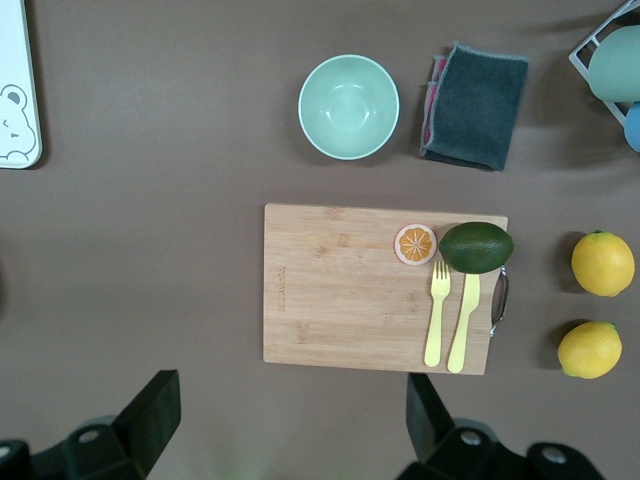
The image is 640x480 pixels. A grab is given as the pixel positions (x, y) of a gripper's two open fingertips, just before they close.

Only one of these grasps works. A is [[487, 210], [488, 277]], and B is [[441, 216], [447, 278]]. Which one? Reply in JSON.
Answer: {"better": "A", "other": "slips"}

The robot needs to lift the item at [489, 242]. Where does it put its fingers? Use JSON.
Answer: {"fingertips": [[471, 213], [474, 276]]}

